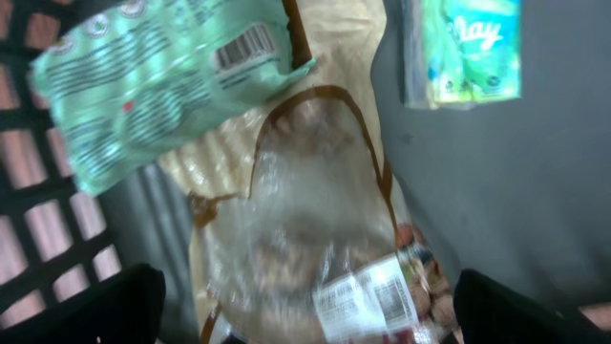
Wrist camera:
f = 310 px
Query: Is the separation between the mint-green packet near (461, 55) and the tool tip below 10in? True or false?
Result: True.
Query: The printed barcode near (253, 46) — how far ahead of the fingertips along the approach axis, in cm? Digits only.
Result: 6.4
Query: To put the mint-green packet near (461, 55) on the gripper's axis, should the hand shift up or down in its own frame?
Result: up
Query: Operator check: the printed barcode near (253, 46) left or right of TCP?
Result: left
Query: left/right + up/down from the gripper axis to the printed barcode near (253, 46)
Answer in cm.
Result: 2.1 to the left, then 6.3 up
